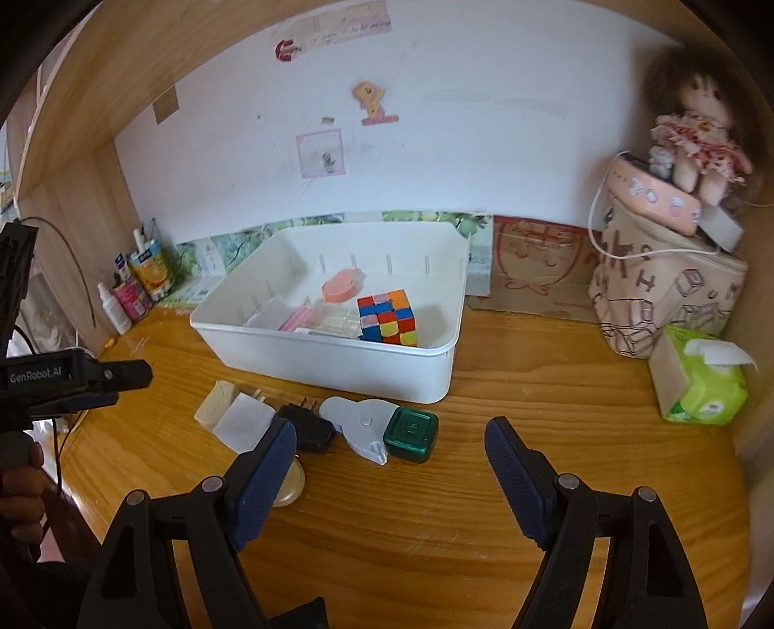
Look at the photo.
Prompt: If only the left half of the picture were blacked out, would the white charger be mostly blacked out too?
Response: Yes.

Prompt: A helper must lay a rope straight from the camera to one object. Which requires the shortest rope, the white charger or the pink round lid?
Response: The white charger.

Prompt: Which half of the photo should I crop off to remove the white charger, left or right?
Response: Left.

